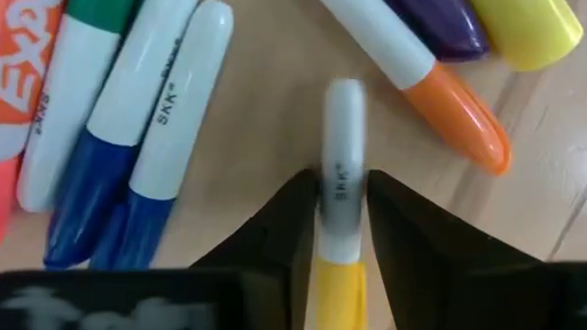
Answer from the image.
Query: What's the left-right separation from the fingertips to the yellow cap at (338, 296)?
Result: 0.3 centimetres to the left, roughly.
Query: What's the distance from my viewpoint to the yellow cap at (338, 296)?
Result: 10.9 centimetres, roughly.
